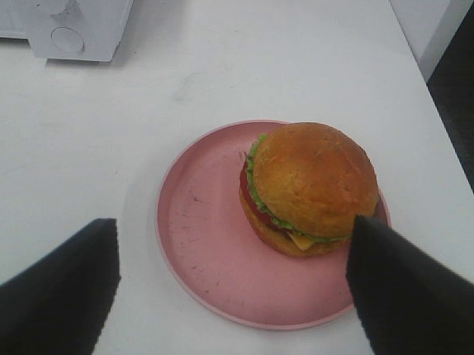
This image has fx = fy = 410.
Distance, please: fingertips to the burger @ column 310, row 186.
approximately 7.7 inches

